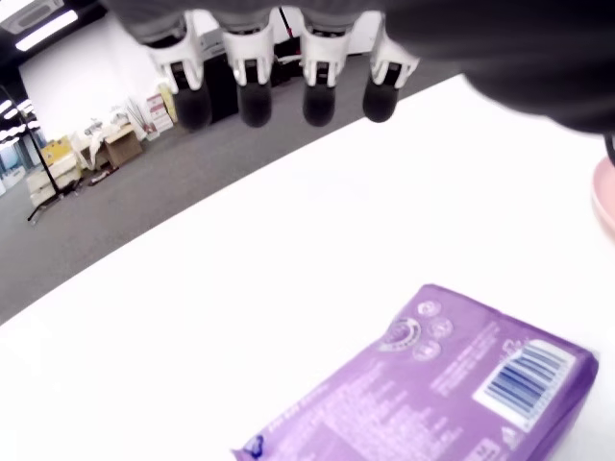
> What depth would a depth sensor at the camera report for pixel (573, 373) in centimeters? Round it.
The depth is 10 cm.
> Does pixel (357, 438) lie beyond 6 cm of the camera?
yes
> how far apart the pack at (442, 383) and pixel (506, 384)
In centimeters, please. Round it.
2 cm
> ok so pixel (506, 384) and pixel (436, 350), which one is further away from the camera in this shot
The farther one is pixel (436, 350).
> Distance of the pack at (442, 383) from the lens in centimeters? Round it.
Estimated at 12 cm.
